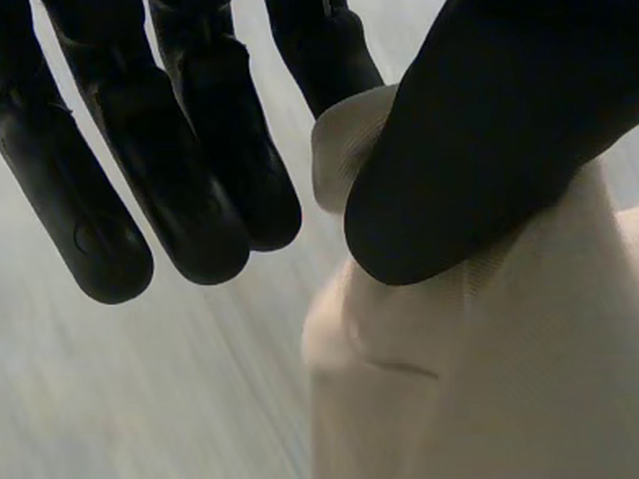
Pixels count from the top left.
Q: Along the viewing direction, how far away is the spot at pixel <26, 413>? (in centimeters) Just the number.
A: 50.5
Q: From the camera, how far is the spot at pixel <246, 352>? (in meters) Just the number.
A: 0.573
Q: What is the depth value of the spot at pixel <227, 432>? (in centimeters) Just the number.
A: 54.2
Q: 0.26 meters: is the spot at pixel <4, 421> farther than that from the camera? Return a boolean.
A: True
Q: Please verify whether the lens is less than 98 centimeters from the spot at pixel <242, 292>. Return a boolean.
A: True
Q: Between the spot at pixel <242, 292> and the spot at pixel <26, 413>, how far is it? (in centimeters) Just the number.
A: 21.2
